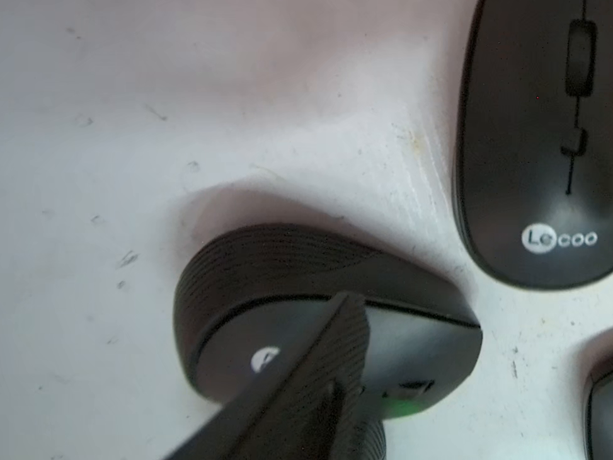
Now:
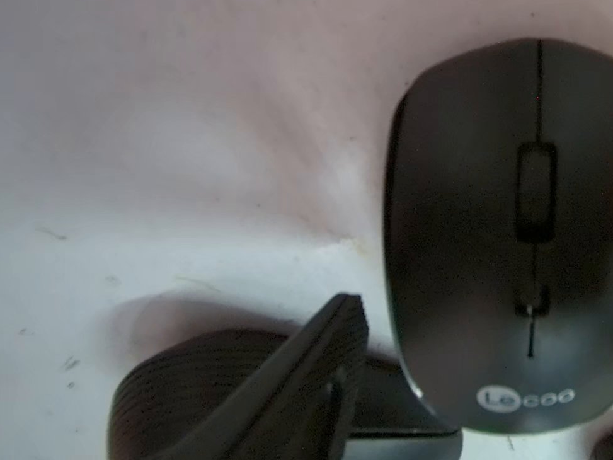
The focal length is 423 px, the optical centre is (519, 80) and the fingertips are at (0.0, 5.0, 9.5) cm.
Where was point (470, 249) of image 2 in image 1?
[529, 103]
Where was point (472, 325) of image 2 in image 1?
[525, 168]
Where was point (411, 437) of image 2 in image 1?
[443, 320]
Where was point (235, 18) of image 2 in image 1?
out of view
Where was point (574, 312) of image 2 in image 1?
[602, 159]
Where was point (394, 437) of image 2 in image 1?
[428, 316]
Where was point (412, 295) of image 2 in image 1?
[478, 145]
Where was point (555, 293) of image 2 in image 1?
[591, 137]
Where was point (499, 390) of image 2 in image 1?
[541, 228]
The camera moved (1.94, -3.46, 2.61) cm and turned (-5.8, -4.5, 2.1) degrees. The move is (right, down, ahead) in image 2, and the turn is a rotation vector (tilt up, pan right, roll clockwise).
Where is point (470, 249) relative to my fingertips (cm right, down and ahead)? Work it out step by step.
Same point in image 1: (529, 103)
Lens distortion: small
Corrected for the turn = (529, 103) rotated by (5.8, 4.5, -2.1) degrees = (562, 59)
Disparity in y = 59 - 249 = -190 px
Pixels from centre = 59 - 80 = -21 px
Depth = (focal length * move down - pixels from centre * move ahead) / disparity = (423 * (-3.46) - (-21) * 2.61) / (-190) = (-1463.58 - (-54.81)) / (-190) = -1408.77 / (-190) = 7.4 cm
Right of the camera ≈ -0.8 cm
Down from the camera ≈ 2.8 cm
Offset = (right, down, depth) - fingertips = (-0.8, 2.8, 7.4) - (0.0, 5.0, 9.5) = (-0.8, -2.2, -2.1) cm
Between the fingers? no
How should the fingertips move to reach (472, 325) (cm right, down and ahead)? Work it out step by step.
Same point in image 1: (525, 168)
Lens distortion: small
Corrected for the turn = (525, 168) rotated by (5.8, 4.5, -2.1) degrees = (560, 123)
Disparity in y = 123 - 325 = -202 px
Pixels from centre = 123 - 80 = 43 px
Depth = (focal length * move down - pixels from centre * move ahead) / disparity = (423 * (-3.46) - 43 * 2.61) / (-202) = (-1463.58 - 112.23) / (-202) = -1575.81 / (-202) = 7.8 cm
Right of the camera ≈ -0.9 cm
Down from the camera ≈ 4.2 cm
Offset = (right, down, depth) - fingertips = (-0.9, 4.2, 7.8) - (0.0, 5.0, 9.5) = (-0.9, -0.8, -1.7) cm
Between the fingers? maybe
